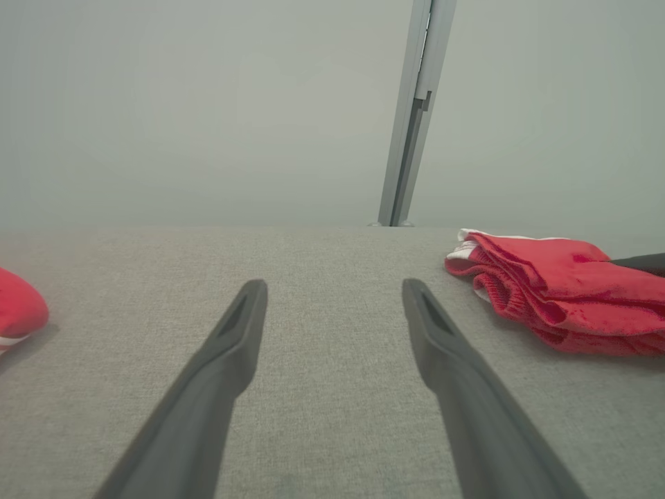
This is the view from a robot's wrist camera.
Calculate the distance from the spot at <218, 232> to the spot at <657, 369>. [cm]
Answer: ~40.3cm
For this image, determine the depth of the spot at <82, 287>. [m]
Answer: ~0.268m
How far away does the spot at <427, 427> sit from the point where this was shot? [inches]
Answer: ~7.0in
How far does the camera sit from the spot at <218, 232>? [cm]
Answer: ~38.0cm
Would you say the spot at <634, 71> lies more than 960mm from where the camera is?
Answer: no
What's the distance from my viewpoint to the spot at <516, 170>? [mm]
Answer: ~722mm
